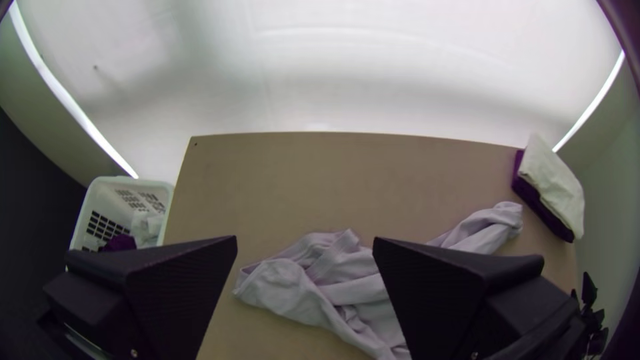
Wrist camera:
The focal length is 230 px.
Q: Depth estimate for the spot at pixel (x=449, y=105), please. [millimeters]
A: 472 mm
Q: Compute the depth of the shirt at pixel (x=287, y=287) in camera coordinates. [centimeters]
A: 36.7 cm
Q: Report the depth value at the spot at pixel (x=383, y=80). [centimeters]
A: 43.4 cm
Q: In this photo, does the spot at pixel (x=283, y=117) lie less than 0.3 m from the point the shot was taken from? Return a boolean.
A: False
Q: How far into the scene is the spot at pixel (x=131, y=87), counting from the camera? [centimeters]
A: 40.9 cm
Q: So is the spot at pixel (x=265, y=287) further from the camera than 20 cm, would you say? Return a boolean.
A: True
